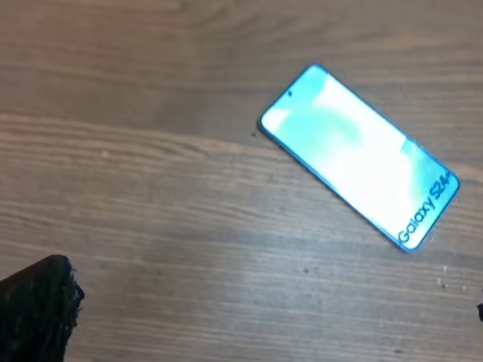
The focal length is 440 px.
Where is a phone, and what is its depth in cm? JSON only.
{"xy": [373, 165], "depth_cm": 34.6}
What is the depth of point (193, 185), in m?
0.333
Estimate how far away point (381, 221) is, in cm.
33.2
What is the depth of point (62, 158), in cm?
32.8
